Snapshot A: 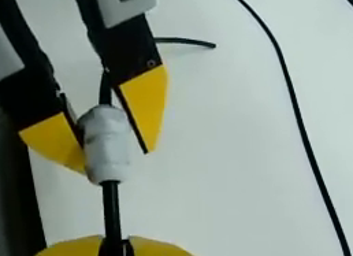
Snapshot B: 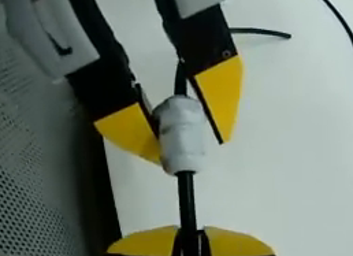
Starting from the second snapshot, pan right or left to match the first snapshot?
right
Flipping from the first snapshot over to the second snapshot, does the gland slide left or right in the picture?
right
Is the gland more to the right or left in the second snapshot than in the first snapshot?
right
